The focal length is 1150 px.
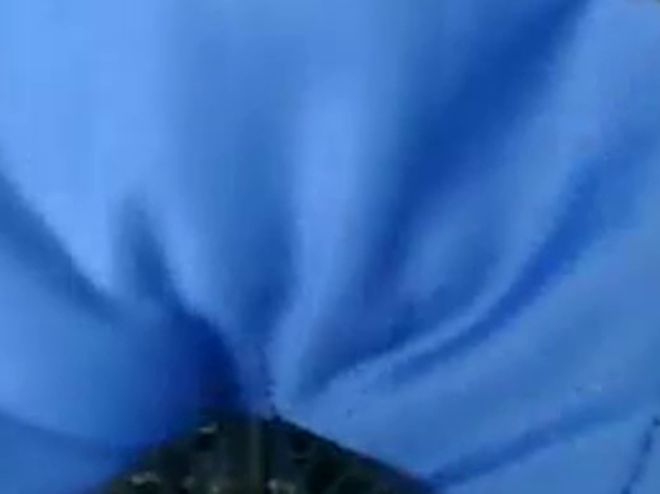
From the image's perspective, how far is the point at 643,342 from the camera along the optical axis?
5.03 inches

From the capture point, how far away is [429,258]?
12.8cm

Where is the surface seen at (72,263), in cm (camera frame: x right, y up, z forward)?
(-2.9, -0.2, 12.9)

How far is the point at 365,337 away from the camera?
0.425 feet

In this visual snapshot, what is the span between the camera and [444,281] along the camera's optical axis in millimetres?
129

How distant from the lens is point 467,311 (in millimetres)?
129

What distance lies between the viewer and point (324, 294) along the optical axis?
0.415 ft

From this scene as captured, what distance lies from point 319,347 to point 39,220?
3.4 cm

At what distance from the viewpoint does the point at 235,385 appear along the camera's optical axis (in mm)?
133

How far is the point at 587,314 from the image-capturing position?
127 millimetres

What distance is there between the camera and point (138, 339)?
0.131 meters

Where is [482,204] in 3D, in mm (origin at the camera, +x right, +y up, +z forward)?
(17, 5, 127)

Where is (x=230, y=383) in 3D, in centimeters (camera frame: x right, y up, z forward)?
(-1.1, -1.6, 13.3)
